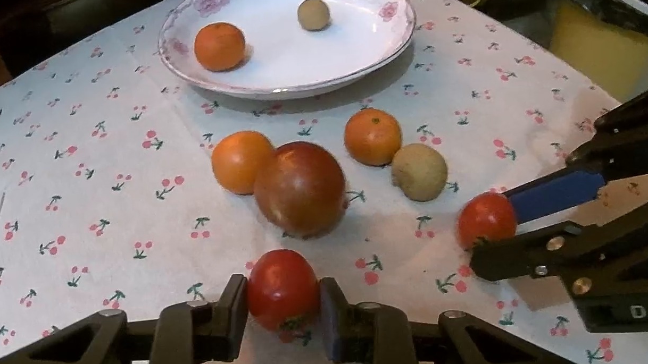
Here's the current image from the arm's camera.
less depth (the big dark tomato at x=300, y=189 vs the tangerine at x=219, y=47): the big dark tomato
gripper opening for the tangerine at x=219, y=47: 4 centimeters
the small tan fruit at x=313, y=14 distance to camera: 28 centimeters
